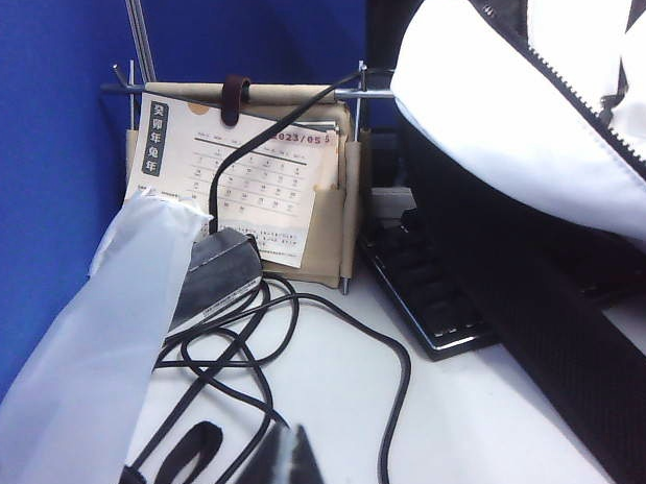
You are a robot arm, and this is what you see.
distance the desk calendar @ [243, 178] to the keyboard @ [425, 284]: 17 centimetres
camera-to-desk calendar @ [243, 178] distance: 40 centimetres
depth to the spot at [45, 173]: 32 centimetres
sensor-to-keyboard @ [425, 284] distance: 35 centimetres
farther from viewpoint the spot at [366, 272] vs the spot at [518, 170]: The spot at [366, 272]
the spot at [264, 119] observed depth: 39 centimetres
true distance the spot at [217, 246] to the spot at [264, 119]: 11 centimetres
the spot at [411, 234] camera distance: 41 centimetres
